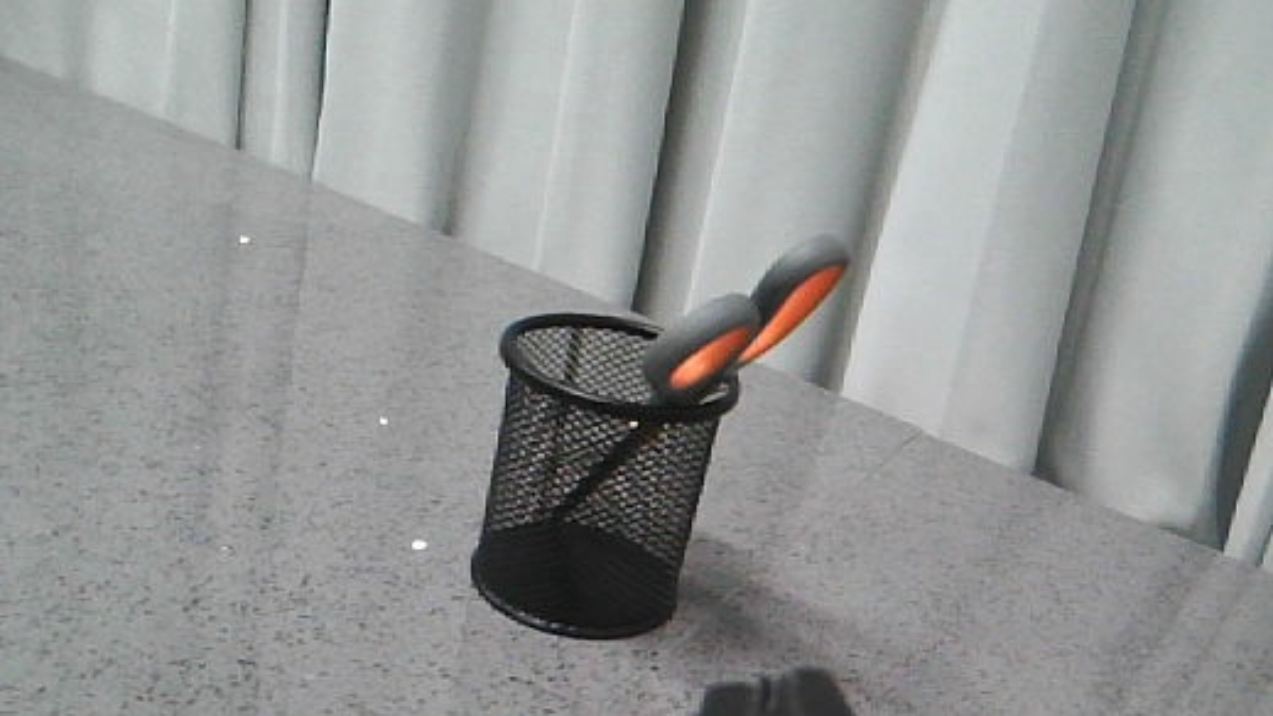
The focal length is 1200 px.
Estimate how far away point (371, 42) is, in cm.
82.3
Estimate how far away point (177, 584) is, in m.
0.412
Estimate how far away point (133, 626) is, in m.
0.388
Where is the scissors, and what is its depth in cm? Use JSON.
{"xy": [734, 329], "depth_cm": 37.6}
